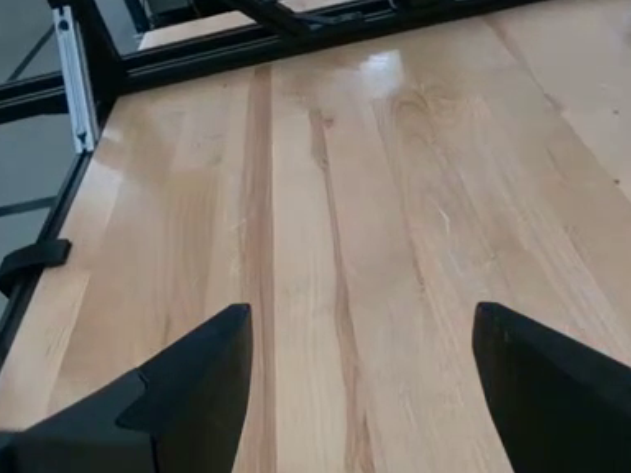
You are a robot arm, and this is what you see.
Q1. How far into the scene is the surface at (541, 105), counting from the camera? A rough figure will do.
A1. around 17 inches

Q2. How far into the scene is the surface at (587, 192), counting from the camera? A rough figure will do.
A2. around 13 inches

Q3. How far into the scene is the surface at (321, 352), counting from the camera? A rough figure will do.
A3. around 12 inches

Q4. How far into the scene is the surface at (40, 202), counting from the camera? A rough figure will do.
A4. around 79 inches

